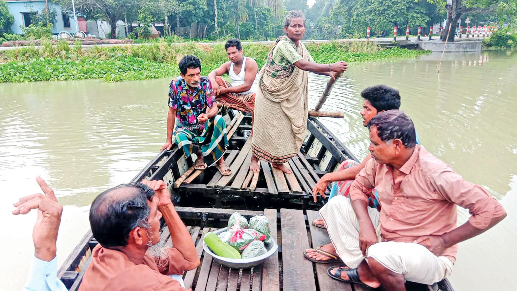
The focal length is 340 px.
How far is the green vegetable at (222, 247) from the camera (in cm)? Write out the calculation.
Opposite edges: (206, 233), (240, 258)
Real size ≈ 24.4 cm
Size in the image = sqrt((240 - 206)^2 + (258 - 233)^2) = 42 px
Distance from the camera = focal length * real size / size in the image = 340 * 24.4 / 42 = 197.5 cm
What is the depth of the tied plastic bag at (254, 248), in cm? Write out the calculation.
Opposite edges: (241, 255), (264, 245)
Real size ≈ 14.7 cm
Size in the image = sqrt((264 - 241)^2 + (255 - 245)^2) = 25 px
Distance from the camera = focal length * real size / size in the image = 340 * 14.7 / 25 = 199.9 cm
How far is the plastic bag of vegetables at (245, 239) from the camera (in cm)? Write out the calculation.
Opposite edges: (228, 238), (265, 238)
Real size ≈ 22.1 cm
Size in the image = 265 - 228 = 37 px
Distance from the camera = focal length * real size / size in the image = 340 * 22.1 / 37 = 203.1 cm
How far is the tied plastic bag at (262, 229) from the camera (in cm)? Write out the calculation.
Opposite edges: (263, 215), (263, 242)
Real size ≈ 16.6 cm
Size in the image = 242 - 215 = 27 px
Distance from the camera = focal length * real size / size in the image = 340 * 16.6 / 27 = 209.0 cm
